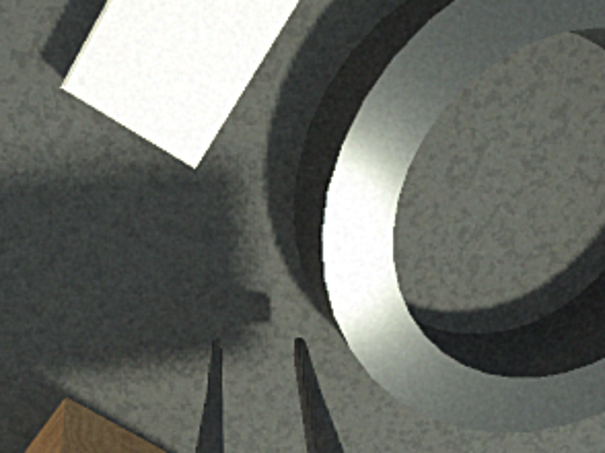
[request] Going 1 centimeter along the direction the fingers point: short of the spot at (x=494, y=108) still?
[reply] yes
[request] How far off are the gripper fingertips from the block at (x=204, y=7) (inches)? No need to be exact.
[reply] 3 inches
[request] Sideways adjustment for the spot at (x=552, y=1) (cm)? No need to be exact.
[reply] right 5 centimeters
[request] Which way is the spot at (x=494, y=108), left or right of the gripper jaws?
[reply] right
